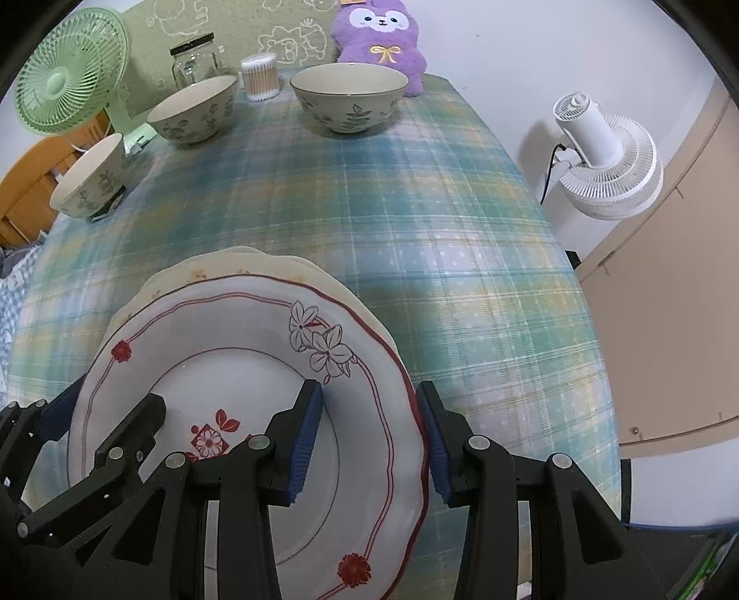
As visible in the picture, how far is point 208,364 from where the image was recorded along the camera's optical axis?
0.428 ft

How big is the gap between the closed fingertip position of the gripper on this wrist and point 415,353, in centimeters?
5.8

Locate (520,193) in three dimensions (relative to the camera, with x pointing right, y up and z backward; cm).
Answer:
(16.5, 13.3, -25.3)

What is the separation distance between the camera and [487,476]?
0.062 m

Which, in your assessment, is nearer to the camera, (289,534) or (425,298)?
(289,534)

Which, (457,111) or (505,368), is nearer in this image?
(505,368)

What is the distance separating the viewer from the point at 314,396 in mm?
107

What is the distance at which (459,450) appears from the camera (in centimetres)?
7.5

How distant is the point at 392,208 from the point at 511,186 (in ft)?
0.477

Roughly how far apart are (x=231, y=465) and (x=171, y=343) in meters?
0.096

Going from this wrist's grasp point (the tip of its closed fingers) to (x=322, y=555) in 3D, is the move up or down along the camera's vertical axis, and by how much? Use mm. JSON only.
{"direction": "down", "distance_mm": 59}

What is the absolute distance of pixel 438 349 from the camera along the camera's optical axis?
0.180m

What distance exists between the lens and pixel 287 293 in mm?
125

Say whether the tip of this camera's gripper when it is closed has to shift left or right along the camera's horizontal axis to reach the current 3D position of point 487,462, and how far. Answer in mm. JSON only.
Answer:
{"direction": "right", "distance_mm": 32}

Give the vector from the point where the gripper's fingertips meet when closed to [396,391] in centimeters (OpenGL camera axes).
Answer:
(0.9, 0.8, 2.6)

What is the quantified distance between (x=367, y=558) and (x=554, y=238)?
29.2cm

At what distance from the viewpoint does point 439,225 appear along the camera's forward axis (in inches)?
8.78

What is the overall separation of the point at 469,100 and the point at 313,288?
618 millimetres

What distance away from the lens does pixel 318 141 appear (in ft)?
0.877

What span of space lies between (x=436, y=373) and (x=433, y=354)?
13 millimetres

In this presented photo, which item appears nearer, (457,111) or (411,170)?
(411,170)

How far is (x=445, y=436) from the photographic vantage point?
0.266ft

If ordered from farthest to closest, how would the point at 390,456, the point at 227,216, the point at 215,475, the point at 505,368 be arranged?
the point at 227,216 > the point at 505,368 > the point at 390,456 > the point at 215,475

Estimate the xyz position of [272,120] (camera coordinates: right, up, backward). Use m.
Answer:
(-0.124, 0.256, -0.291)

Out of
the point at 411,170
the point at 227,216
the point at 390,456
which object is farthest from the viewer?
the point at 411,170

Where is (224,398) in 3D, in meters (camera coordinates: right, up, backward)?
(-0.071, -0.041, -0.124)

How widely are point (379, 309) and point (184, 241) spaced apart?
0.181 meters
